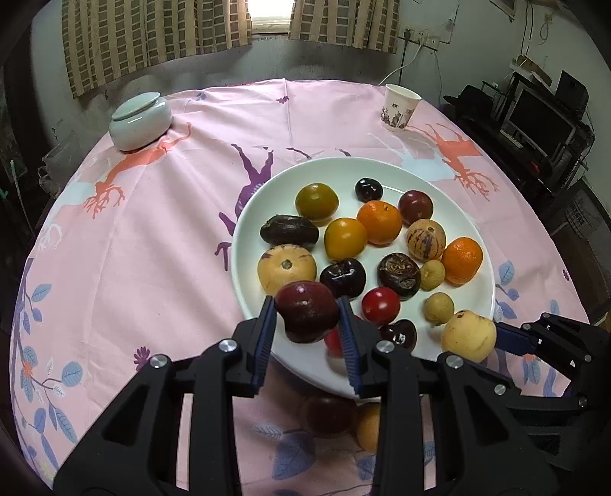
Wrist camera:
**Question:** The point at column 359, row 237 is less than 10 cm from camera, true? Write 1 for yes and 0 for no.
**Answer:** 0

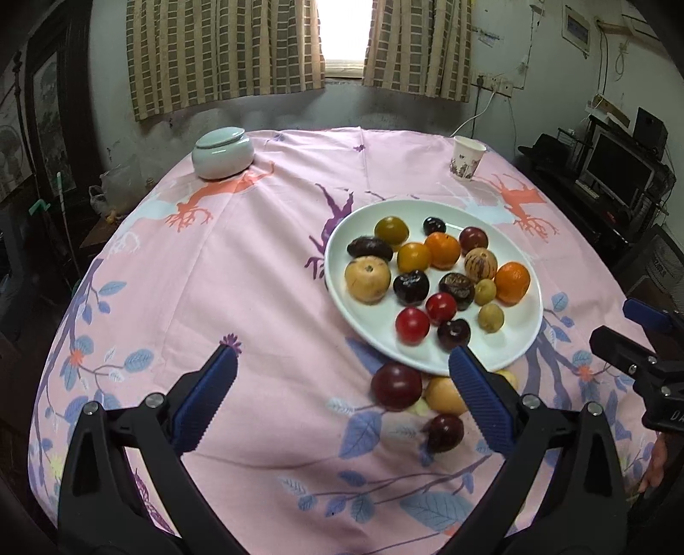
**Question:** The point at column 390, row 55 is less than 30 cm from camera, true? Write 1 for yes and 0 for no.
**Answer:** 0

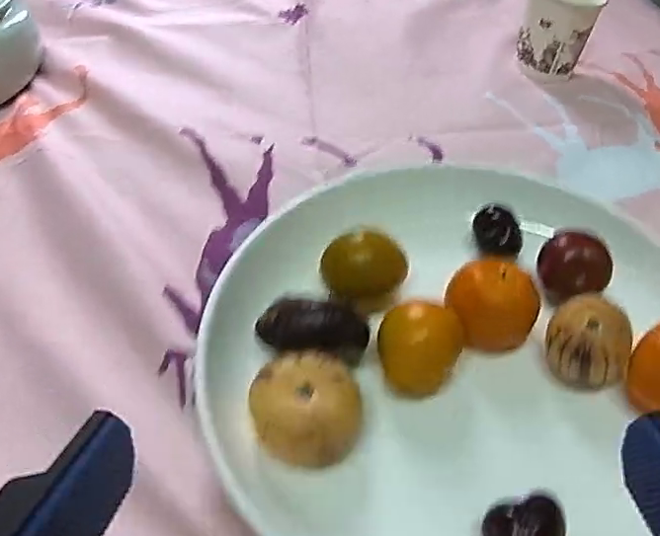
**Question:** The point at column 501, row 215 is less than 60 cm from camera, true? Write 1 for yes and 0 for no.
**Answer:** 1

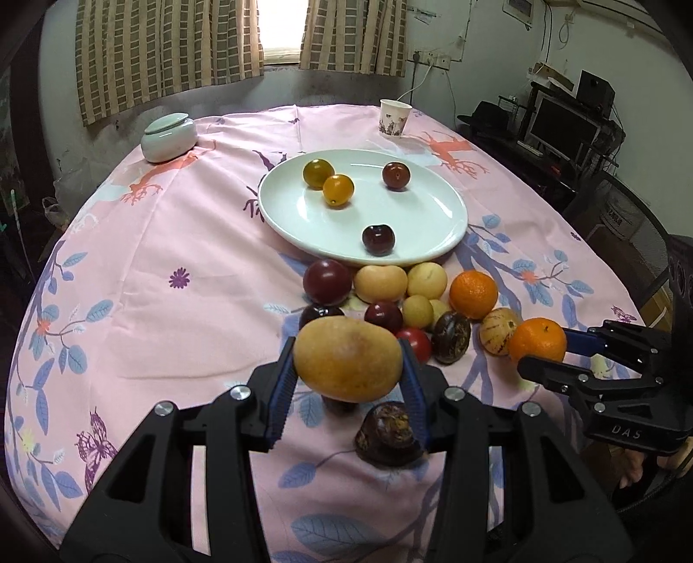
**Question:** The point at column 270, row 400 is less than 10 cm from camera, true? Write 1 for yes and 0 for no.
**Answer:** 1

